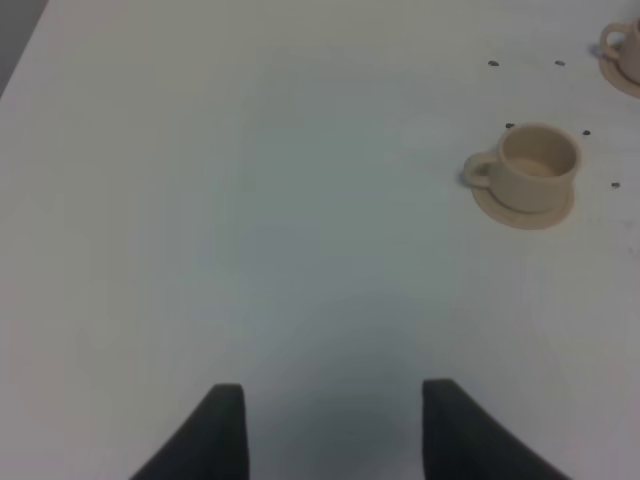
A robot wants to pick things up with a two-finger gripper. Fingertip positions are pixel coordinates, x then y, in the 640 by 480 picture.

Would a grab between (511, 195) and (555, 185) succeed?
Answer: No

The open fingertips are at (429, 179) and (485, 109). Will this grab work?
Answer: No

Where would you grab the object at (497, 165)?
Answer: [[480, 146], [581, 217]]

